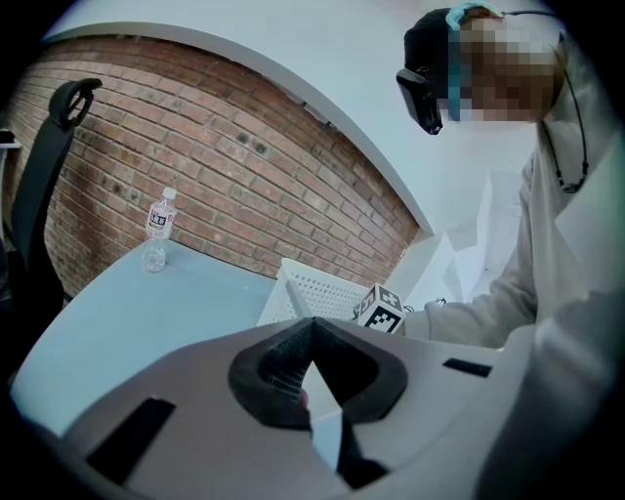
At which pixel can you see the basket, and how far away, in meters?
(317, 290), 0.359 meters

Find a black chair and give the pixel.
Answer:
[47,166]

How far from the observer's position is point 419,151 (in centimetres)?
52.5

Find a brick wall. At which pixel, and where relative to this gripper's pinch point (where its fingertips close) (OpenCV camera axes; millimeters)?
(244,176), offset (-242, -305, 346)

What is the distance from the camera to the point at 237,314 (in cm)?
35.8

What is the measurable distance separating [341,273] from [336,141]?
2.111 ft

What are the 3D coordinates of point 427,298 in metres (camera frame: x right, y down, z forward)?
(0.949, 0.412, 0.995)

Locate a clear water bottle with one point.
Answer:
(157,229)

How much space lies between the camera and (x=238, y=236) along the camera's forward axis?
0.52 metres

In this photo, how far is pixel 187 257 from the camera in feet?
1.37

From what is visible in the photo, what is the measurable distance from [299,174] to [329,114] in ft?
0.80

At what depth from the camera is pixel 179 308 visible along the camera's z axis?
0.26 m

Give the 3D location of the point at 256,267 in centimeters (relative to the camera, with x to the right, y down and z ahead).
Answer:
(-23.4, 7.9, 59.4)

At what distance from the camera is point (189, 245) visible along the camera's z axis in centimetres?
45.8

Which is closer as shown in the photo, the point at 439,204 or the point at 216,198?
the point at 216,198

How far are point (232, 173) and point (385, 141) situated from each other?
22.34 inches

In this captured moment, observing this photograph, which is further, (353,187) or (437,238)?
(437,238)

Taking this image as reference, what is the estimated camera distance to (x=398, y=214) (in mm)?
802

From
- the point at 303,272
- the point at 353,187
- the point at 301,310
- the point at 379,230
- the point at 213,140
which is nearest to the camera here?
the point at 301,310

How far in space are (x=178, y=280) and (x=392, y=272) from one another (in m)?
1.17

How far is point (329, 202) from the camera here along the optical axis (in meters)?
0.61
